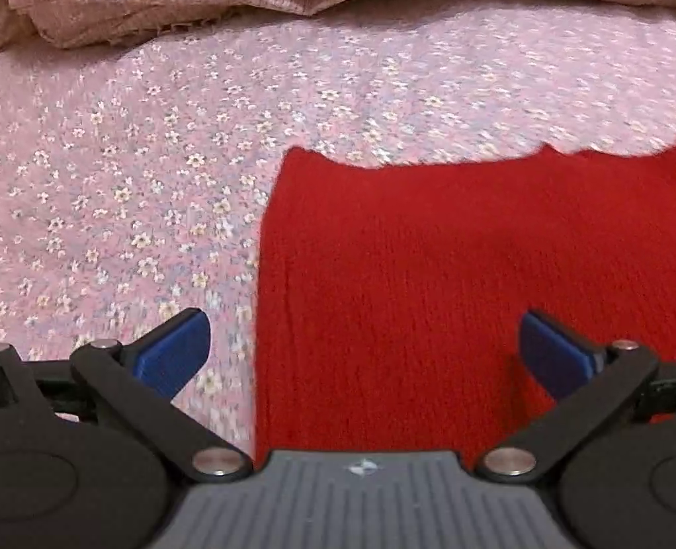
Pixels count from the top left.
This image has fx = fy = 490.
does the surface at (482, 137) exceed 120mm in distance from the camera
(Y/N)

Y

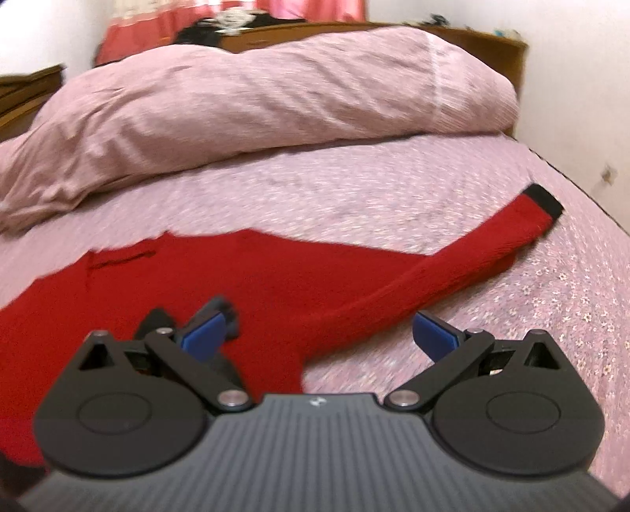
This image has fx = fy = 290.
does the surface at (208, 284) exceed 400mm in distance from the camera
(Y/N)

N

